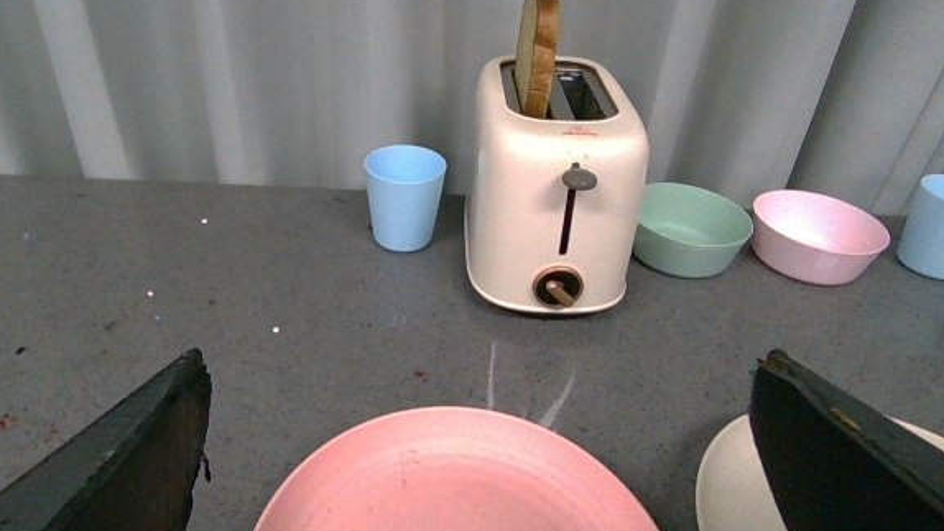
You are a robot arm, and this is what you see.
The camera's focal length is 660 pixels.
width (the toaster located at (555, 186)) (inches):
5
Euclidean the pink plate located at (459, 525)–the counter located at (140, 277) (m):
0.37
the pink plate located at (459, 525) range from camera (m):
0.39
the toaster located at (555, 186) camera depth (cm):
48
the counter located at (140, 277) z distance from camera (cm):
59
